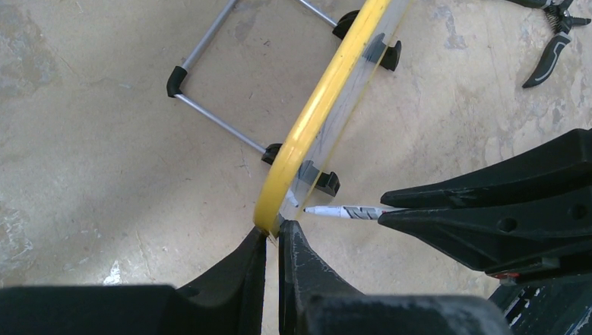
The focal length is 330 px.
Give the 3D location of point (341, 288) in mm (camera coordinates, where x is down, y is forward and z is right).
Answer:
(28, 76, 11)

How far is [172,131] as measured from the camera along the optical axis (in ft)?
0.899

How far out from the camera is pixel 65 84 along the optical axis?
0.839ft

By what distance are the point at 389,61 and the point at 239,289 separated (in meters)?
0.309

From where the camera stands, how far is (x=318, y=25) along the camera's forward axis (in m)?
0.327

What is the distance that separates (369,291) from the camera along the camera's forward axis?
1.005ft

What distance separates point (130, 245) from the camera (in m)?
0.254

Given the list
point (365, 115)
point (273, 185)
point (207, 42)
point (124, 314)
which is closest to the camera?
point (124, 314)

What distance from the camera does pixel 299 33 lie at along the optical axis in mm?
320

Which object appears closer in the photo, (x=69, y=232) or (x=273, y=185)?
(x=273, y=185)

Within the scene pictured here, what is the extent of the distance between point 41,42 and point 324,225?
0.907ft

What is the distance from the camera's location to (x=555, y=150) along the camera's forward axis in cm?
16.9

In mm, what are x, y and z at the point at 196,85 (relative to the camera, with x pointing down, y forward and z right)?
(-71, 285, -87)

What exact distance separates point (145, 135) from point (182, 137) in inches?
1.15

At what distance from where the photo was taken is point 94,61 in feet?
0.866

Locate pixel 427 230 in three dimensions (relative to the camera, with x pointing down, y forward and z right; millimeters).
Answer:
(42, 215, 87)

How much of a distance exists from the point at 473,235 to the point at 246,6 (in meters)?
0.271

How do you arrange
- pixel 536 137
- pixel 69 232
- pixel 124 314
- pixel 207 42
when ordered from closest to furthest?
pixel 124 314 → pixel 69 232 → pixel 207 42 → pixel 536 137

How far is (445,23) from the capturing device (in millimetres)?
375

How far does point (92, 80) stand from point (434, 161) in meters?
0.328

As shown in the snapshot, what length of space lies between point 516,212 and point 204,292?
0.562 feet

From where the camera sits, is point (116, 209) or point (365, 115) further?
point (365, 115)
